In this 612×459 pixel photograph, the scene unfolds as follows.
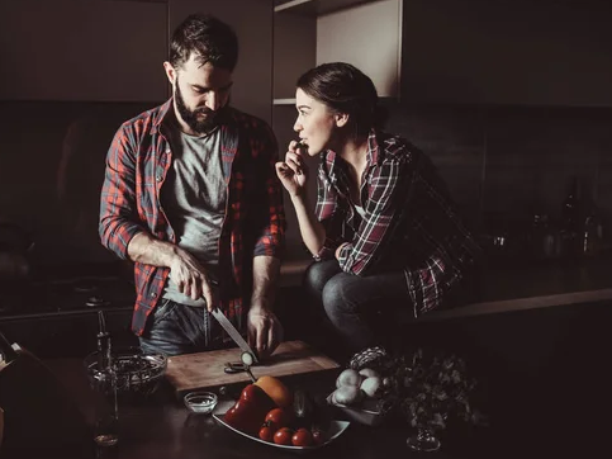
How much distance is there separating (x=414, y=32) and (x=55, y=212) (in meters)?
1.57

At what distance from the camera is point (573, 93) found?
10.6ft

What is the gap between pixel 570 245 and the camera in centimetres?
367

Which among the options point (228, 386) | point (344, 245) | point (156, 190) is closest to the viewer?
point (228, 386)

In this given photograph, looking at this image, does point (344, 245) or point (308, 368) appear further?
point (344, 245)

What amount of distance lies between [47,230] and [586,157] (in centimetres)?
264

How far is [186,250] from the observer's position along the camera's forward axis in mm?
2257

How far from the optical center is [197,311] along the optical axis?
222 cm

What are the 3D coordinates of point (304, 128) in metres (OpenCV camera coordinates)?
(0.00, -0.33, 2.52)

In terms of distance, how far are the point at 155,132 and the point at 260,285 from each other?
0.55 metres

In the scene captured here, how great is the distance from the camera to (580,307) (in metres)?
3.10

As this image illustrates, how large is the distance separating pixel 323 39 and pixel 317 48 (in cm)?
6

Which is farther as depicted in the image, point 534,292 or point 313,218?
point 534,292

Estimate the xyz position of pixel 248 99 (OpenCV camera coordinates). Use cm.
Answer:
(-24, -54, 319)

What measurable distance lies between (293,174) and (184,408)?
2.99ft

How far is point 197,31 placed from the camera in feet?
6.95

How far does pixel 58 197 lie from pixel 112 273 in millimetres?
374

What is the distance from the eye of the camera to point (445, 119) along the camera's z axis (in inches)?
140

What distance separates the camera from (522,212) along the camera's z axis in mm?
3833

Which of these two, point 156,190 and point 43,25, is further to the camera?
point 43,25

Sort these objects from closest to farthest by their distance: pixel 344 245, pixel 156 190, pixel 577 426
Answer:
pixel 156 190 → pixel 344 245 → pixel 577 426

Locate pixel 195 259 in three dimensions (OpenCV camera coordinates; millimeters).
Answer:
(-309, 84, 2150)

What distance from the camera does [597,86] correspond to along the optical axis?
327 cm
